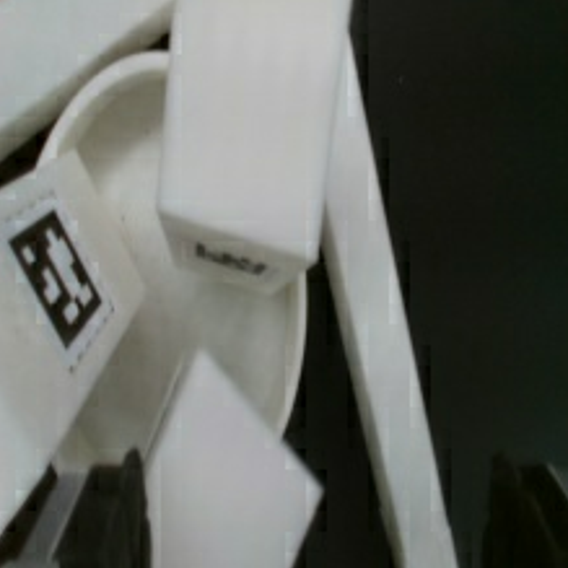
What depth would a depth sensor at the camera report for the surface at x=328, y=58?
From the lens, the surface at x=328, y=58 is about 8.7 centimeters away.

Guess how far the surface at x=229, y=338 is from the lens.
The distance between the lens and the surface at x=229, y=338 is 17.3 centimeters.

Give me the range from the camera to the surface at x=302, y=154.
From the lens, the surface at x=302, y=154 is about 8.8 centimeters away.

